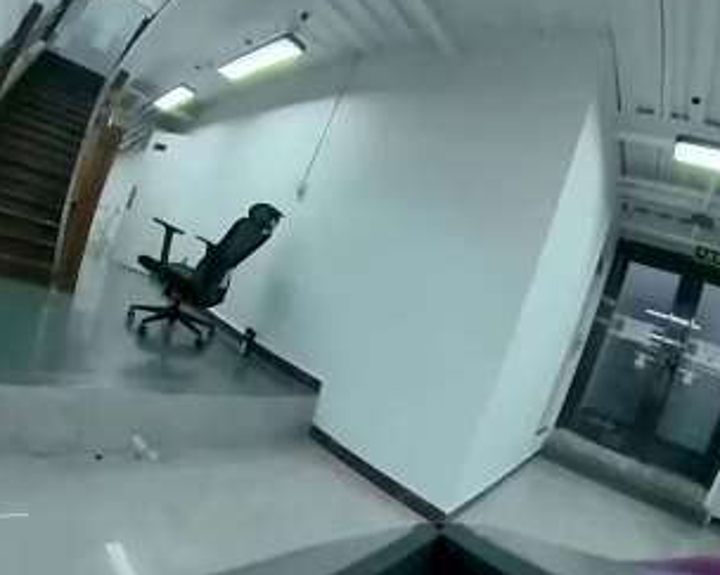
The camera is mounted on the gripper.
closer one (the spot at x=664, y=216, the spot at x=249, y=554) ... The spot at x=249, y=554.
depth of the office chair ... 2.37 m.
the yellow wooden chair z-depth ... No yellow wooden chair in view.
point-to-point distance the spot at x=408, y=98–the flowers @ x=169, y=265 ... Flowers not found.
